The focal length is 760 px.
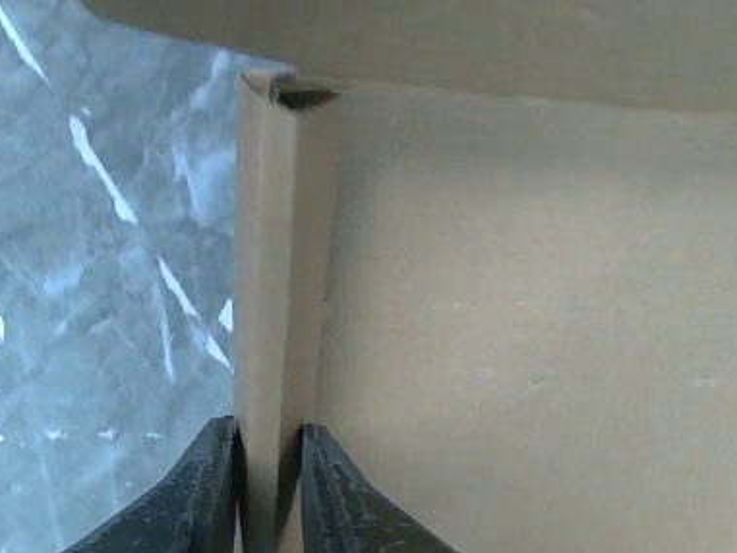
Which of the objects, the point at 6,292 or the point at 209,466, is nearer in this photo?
the point at 209,466

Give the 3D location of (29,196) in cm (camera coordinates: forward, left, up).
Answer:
(18.1, 8.4, 2.0)

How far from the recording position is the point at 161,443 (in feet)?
0.593

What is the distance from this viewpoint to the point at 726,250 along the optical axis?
178mm

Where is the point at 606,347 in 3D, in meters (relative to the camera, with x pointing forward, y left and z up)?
(0.178, -0.054, -0.016)

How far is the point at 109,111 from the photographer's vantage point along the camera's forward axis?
0.190m

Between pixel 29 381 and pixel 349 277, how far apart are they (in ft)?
0.272

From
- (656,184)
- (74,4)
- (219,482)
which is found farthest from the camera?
(74,4)

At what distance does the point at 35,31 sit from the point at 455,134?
11.2 centimetres

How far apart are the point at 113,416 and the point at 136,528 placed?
0.098m

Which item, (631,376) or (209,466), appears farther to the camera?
(631,376)

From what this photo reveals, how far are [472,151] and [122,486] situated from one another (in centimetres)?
11.2

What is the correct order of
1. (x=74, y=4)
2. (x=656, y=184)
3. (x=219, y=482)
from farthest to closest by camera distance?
(x=74, y=4)
(x=656, y=184)
(x=219, y=482)

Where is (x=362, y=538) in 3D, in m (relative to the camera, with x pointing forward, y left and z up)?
(0.087, 0.001, -0.031)

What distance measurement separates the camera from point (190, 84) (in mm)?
197

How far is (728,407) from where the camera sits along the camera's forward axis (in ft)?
0.623

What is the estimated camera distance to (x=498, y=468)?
0.595 ft

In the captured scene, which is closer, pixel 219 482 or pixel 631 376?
pixel 219 482

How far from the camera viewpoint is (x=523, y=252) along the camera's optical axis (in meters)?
0.167

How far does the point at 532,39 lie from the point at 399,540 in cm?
9.9

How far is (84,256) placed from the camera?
0.183 meters

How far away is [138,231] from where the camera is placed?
0.187 m

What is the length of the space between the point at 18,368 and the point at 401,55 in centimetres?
11.3
